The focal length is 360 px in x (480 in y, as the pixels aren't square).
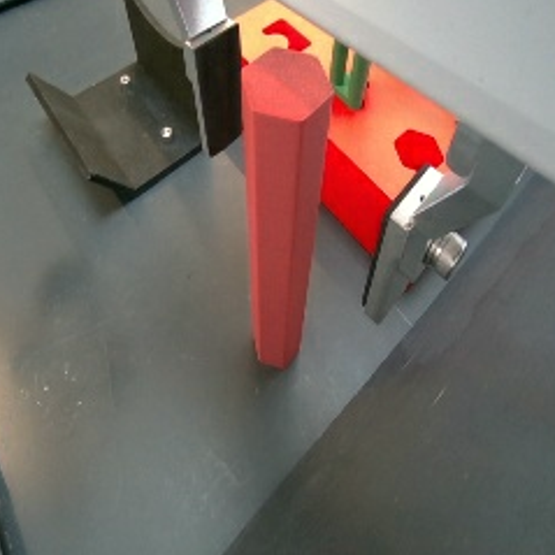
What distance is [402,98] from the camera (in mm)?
283

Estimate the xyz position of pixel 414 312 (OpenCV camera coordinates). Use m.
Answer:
(0.099, 0.019, 0.261)

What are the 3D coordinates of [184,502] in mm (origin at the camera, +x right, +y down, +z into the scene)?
(-53, 97, 206)

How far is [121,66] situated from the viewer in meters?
0.376

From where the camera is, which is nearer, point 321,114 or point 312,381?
point 321,114

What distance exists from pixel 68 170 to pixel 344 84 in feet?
0.786

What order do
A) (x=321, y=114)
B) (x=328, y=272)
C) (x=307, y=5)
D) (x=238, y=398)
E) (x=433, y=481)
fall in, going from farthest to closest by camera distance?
(x=328, y=272), (x=238, y=398), (x=433, y=481), (x=321, y=114), (x=307, y=5)

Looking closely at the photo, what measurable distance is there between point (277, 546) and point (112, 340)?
0.491ft

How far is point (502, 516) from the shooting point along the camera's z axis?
0.421ft

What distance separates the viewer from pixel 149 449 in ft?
0.713

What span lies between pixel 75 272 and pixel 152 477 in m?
0.132

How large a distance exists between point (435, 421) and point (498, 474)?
3.7 cm

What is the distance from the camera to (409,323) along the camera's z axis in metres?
0.258

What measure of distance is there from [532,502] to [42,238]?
0.325 meters

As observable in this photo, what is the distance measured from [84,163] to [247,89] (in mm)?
194

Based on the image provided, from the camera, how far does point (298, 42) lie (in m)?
0.324

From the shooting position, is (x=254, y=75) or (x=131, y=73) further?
(x=131, y=73)

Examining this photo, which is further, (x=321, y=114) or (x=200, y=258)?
(x=200, y=258)

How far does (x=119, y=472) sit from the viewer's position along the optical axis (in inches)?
8.32

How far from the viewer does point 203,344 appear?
9.70 inches

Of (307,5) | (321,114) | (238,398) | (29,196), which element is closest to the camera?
(307,5)

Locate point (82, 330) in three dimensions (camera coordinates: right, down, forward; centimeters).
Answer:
(-13.5, 2.8, 24.9)

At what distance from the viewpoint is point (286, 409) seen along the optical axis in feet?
0.753
